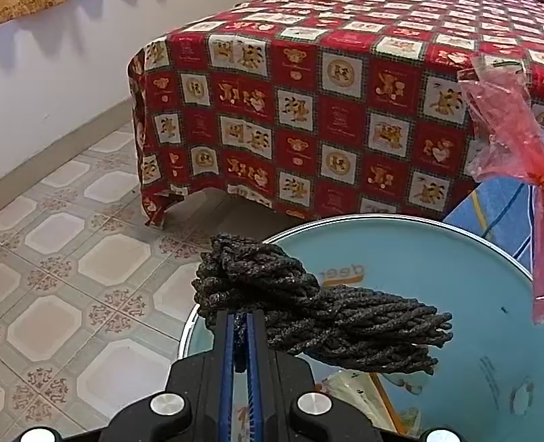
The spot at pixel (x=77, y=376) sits 82.8 centimetres from the camera.
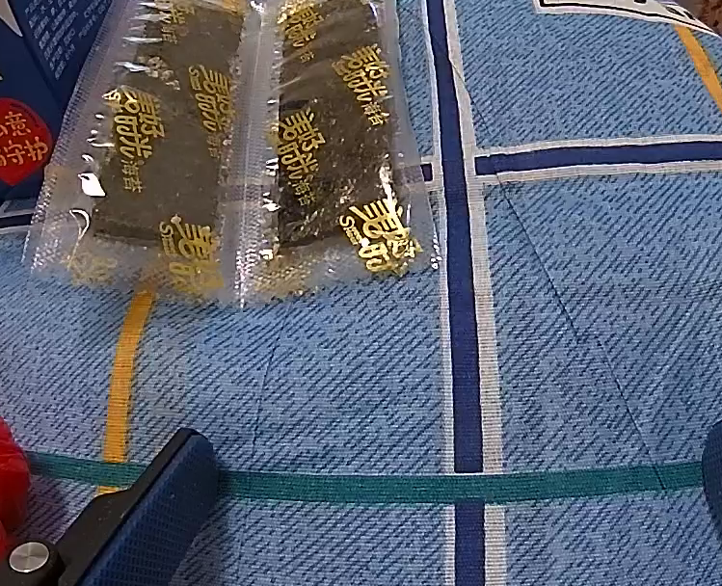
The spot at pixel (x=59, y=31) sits 14.1 centimetres from the camera.
